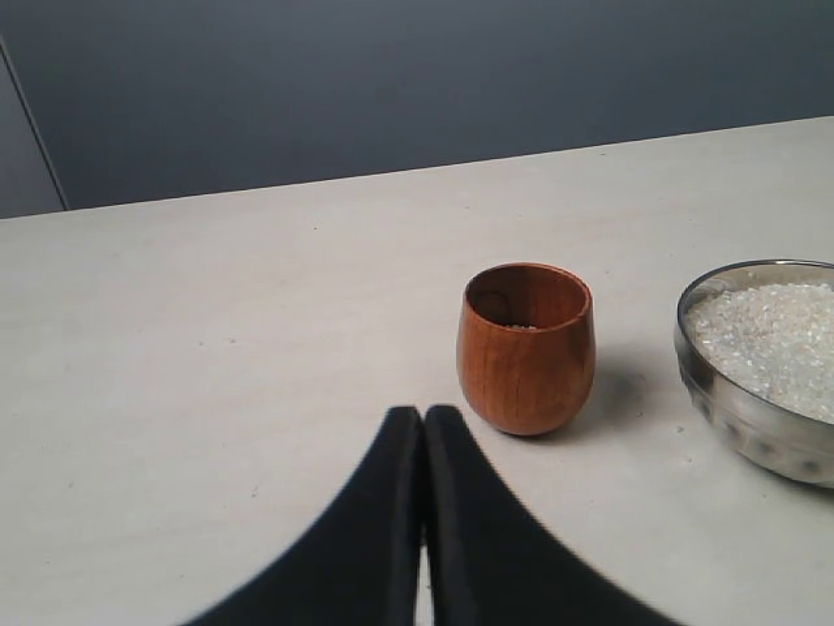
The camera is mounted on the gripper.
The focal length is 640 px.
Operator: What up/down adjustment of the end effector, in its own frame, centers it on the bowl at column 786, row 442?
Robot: 9.3 cm down
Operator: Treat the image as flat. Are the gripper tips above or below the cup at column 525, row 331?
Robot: below
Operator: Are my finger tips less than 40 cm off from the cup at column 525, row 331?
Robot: yes
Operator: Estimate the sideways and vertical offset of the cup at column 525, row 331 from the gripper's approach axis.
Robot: 5.2 cm right, 5.9 cm down
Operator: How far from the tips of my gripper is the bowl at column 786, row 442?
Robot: 23.4 cm
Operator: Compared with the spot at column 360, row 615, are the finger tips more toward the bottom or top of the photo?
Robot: top
